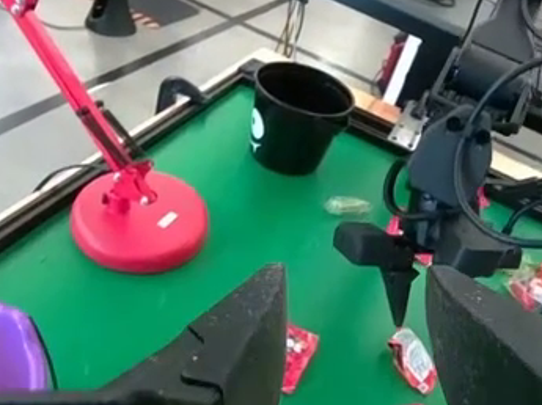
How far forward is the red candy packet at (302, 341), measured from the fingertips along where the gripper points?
approx. 34.2 cm
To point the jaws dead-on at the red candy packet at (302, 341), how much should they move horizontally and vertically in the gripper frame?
2.2 cm left / 26.0 cm down
